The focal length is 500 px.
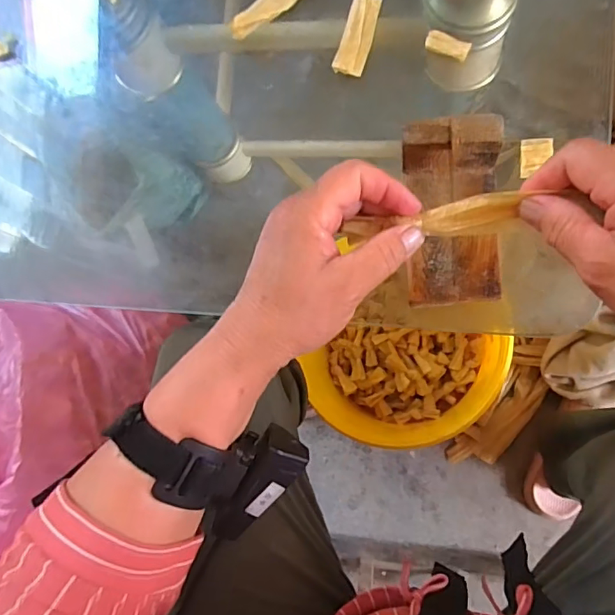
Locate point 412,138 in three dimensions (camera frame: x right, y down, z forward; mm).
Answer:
(65, -102, 310)

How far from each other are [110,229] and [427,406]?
48.1cm

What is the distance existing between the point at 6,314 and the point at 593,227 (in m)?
0.729

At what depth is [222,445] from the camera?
0.895 feet

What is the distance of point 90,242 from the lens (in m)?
0.642

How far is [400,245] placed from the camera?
26.6cm

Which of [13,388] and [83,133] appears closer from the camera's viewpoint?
[83,133]

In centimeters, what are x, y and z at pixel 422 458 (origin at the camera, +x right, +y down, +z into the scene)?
(18.0, 23.6, 74.7)

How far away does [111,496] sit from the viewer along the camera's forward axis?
0.258 meters

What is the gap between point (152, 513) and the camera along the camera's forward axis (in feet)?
0.857

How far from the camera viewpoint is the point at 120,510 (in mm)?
256

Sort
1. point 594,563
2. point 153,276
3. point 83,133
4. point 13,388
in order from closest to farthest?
1. point 594,563
2. point 83,133
3. point 13,388
4. point 153,276

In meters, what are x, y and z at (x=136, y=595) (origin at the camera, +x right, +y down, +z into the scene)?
(-0.087, 0.150, 0.259)

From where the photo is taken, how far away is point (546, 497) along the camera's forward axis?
0.671m

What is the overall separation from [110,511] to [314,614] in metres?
0.196

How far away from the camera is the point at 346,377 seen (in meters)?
0.704

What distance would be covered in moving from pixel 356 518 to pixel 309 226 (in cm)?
62.6

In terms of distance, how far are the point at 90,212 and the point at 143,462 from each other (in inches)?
17.62

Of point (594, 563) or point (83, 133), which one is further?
point (83, 133)

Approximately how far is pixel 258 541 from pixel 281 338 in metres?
0.178

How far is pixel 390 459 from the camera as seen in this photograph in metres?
0.759

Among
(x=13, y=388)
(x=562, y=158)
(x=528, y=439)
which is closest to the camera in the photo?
(x=562, y=158)

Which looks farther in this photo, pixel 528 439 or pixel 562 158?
pixel 528 439
